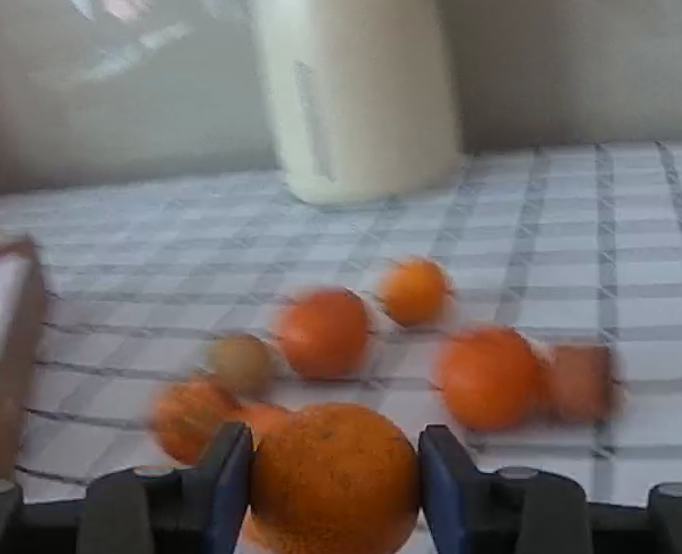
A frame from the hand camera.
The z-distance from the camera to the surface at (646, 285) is 338 mm.
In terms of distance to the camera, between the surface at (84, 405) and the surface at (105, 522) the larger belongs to the surface at (84, 405).
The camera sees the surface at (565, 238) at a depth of 405 mm.
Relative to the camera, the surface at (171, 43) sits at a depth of 660 mm.
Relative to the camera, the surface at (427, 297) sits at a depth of 333 mm.
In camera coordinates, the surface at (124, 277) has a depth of 471 mm.
